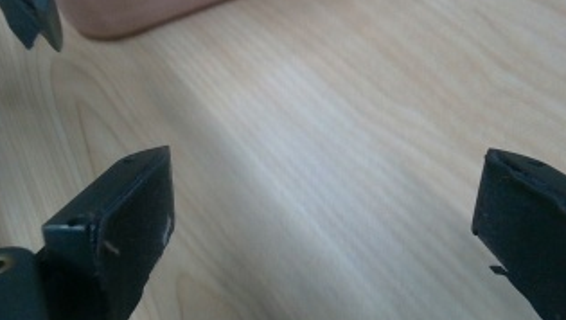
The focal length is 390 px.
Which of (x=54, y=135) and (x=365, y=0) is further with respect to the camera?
(x=365, y=0)

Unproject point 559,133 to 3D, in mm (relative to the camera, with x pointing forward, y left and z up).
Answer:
(182, -131, 12)

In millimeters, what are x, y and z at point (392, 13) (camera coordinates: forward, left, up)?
(236, -67, 90)

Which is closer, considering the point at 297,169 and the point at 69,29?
the point at 297,169

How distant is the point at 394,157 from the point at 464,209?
36mm

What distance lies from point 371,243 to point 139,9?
6.71 inches

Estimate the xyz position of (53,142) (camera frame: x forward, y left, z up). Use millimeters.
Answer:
(179, 106, 8)

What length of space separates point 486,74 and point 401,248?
0.379 feet

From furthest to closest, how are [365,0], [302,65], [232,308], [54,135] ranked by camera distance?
[365,0], [302,65], [54,135], [232,308]

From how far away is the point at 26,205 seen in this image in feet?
0.53

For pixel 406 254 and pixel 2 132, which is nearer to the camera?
pixel 406 254

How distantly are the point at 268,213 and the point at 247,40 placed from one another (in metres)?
0.11

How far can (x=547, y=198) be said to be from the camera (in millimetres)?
69

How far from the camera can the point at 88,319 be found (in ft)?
0.20

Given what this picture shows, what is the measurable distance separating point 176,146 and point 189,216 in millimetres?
37

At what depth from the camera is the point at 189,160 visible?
17.3 cm

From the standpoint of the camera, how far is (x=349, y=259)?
0.15 metres

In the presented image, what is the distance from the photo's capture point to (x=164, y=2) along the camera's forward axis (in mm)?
216

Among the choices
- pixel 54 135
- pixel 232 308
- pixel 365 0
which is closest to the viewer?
pixel 232 308

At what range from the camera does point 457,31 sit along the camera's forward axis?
0.742ft

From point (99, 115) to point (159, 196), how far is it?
0.422 ft

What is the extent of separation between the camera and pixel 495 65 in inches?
8.24

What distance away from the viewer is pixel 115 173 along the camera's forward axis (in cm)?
7.5
